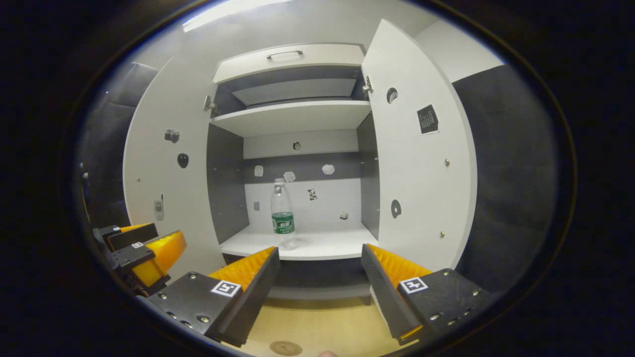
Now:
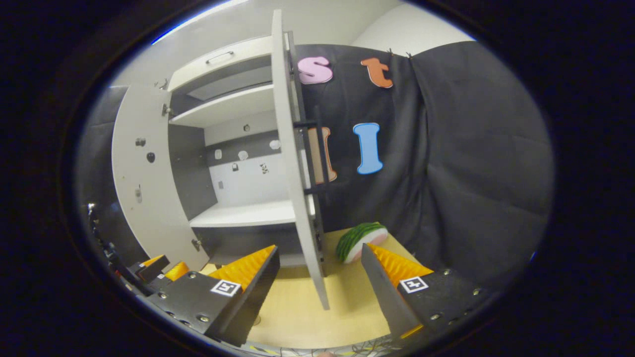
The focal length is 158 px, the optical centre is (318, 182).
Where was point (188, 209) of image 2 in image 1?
[219, 230]
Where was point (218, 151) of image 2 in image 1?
[259, 168]
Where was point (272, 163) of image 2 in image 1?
[322, 189]
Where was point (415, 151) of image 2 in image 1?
hidden
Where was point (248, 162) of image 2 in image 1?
[294, 185]
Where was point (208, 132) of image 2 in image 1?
[248, 143]
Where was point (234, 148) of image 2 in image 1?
[279, 167]
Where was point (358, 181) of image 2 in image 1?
hidden
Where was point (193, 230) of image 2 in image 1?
[224, 257]
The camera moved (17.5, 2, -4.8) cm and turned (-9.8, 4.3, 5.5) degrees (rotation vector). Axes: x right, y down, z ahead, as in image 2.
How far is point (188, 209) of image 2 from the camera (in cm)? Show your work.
Same point in image 1: (219, 230)
Lens distortion: too large to triangulate
Estimated depth: about 45.2 cm
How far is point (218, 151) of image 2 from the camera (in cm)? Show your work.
Same point in image 1: (259, 168)
Lens distortion: too large to triangulate
Estimated depth: about 64.6 cm
